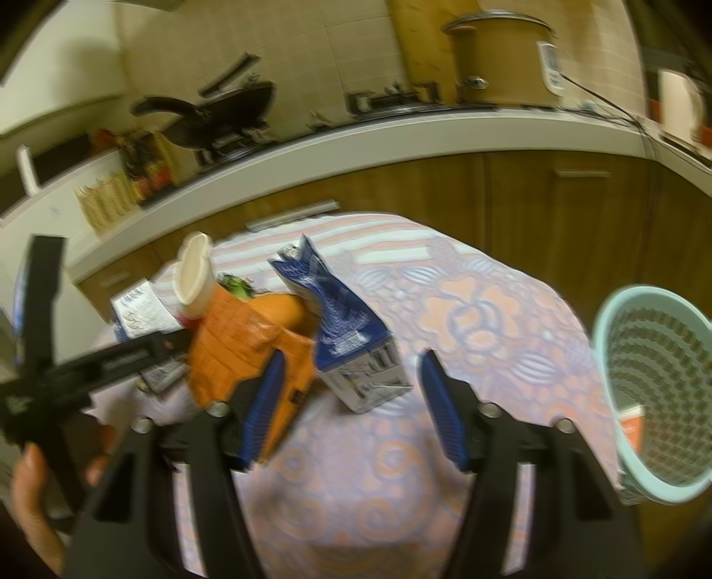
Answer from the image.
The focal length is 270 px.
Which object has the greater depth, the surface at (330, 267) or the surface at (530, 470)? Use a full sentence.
Seen from the camera, of the surface at (330, 267) and the surface at (530, 470) the further one is the surface at (330, 267).
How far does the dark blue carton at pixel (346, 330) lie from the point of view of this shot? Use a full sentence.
From where the picture was taken, the dark blue carton at pixel (346, 330) is about 5.1 in away.
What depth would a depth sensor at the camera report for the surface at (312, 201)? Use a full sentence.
The depth at the surface at (312, 201) is 14.7 in.
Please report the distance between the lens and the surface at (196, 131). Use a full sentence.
The camera is separated from the surface at (196, 131) by 17.8 in.
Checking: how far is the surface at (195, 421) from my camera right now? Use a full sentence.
The surface at (195, 421) lies at roughly 2.6 in from the camera.
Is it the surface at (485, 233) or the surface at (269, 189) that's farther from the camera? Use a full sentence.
Of the two, the surface at (485, 233) and the surface at (269, 189), the farther is the surface at (485, 233).
